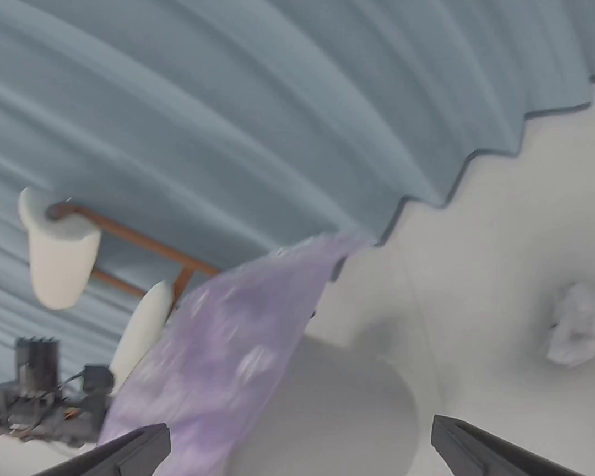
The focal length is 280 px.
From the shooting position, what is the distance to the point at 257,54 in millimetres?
486

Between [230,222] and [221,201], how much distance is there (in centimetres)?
5.6

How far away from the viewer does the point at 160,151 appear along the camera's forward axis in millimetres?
570

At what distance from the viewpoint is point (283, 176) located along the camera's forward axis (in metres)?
0.614

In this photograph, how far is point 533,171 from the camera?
19.96 inches

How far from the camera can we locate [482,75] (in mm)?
424

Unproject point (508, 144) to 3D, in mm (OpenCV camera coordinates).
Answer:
(457, -222, 537)

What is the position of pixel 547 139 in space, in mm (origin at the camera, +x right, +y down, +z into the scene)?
(557, -247, 509)

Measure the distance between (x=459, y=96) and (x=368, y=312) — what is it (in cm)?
52.0

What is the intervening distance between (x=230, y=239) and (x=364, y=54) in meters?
0.538

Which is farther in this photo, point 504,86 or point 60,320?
point 60,320

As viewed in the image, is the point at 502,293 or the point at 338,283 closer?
the point at 502,293

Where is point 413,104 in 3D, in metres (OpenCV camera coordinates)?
(0.220, -0.264, 0.515)

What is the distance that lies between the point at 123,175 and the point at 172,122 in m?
0.205

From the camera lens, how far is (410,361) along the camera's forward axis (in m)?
0.503

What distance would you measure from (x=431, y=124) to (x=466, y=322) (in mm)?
401

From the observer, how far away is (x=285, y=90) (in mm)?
533

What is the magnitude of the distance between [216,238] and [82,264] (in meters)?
0.376

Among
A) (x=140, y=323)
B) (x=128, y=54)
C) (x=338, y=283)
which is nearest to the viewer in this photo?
(x=128, y=54)

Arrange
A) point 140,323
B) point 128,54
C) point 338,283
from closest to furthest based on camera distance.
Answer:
1. point 128,54
2. point 140,323
3. point 338,283

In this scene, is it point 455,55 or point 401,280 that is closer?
point 455,55

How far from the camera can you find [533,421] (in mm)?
269

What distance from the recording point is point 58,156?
572 mm
